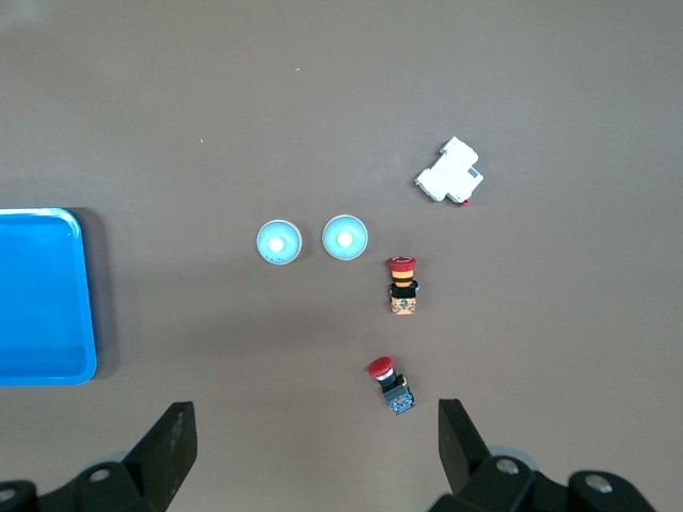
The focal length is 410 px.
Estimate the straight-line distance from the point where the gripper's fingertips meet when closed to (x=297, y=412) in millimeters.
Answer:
506

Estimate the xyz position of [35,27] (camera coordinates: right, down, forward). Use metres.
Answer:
(-0.429, -0.321, 0.571)

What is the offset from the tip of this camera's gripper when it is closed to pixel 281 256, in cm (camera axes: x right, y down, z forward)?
(-7.5, -6.1, 40.4)

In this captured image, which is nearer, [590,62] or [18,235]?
[590,62]

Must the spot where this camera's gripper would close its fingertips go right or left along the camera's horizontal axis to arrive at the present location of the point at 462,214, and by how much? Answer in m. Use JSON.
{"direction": "right", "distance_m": 0.177}

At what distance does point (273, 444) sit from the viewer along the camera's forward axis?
642 mm

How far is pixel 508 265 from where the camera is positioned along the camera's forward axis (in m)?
0.59

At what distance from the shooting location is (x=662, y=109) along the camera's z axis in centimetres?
54.9

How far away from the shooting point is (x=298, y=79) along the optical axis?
56.5 centimetres

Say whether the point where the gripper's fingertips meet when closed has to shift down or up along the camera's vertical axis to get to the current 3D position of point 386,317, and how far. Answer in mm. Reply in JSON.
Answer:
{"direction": "down", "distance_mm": 28}

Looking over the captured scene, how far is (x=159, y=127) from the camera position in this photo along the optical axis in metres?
0.58

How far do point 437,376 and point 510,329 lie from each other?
12.8 centimetres

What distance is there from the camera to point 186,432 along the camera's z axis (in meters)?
0.14

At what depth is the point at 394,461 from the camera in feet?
2.09

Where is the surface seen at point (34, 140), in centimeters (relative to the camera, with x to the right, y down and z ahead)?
(-44.8, -17.0, 59.2)

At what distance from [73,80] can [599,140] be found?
0.74 meters

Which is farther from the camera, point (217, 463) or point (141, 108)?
point (217, 463)

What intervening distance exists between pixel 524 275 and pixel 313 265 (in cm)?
30.3

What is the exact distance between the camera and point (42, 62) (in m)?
0.58

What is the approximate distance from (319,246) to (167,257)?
0.23 m

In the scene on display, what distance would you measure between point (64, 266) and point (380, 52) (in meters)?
0.55

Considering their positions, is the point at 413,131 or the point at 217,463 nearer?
the point at 413,131

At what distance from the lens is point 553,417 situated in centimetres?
61.6

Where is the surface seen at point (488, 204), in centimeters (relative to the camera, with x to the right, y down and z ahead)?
(20.2, -7.5, 57.7)

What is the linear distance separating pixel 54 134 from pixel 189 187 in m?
0.21
